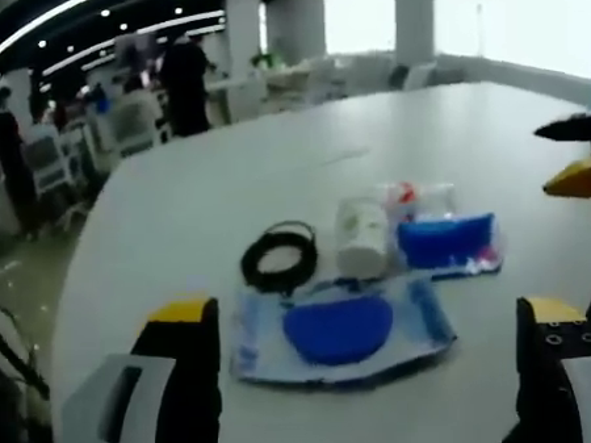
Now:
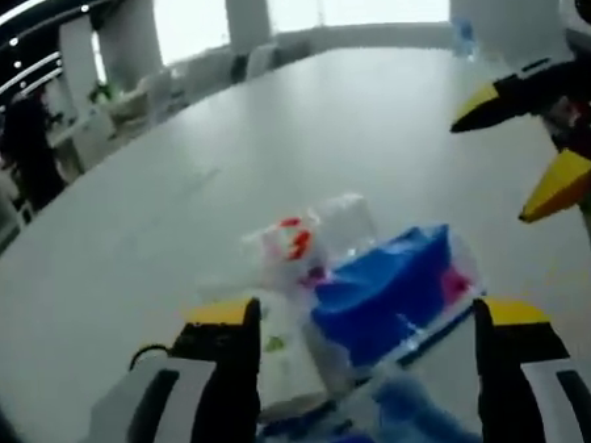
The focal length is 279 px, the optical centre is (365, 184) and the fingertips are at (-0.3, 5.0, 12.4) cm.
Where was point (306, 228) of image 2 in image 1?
[413, 190]
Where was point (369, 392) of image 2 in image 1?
[406, 279]
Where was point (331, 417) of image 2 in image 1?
[377, 285]
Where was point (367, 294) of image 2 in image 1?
[430, 230]
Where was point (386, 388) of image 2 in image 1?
[416, 282]
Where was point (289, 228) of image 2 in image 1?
[404, 187]
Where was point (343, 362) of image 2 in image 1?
[401, 260]
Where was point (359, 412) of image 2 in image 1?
[393, 287]
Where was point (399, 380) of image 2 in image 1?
[425, 281]
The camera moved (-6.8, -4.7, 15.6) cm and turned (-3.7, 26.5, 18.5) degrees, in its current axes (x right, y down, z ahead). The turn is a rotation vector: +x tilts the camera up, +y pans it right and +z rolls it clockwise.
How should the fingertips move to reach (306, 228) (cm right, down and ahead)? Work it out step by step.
Match in image 1: (413, 190)
Lens distortion: small
Corrected for the turn = (413, 190) rotated by (3.7, -26.5, -18.5) degrees = (280, 177)
Parallax in y = 177 - 228 = -51 px
Pixels from centre = 177 - 184 = -7 px
Depth = (focal length · move down - pixels from centre · move ahead) / parallax = (279 · (-4.7) - (-7) · 15.6) / (-51) = (-1311.3 - (-109.2)) / (-51) = -1202.1 / (-51) = 23.6 cm
Right of the camera ≈ -5.1 cm
Down from the camera ≈ 3.8 cm
From the fingertips = (right, down, depth) - fingertips = (-5.1, 3.8, 23.6) - (-0.3, 5.0, 12.4) = (-4.8, -1.2, 11.2) cm
Between the fingers? no
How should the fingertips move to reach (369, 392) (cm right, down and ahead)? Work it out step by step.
Match in image 1: (406, 279)
Lens distortion: too large to triangulate
Depth ≈ 14.7 cm
Right of the camera ≈ 0.3 cm
Down from the camera ≈ 13.8 cm
From the fingertips = (right, down, depth) - fingertips = (0.3, 13.8, 14.7) - (-0.3, 5.0, 12.4) = (0.6, 8.8, 2.3) cm
Between the fingers? no
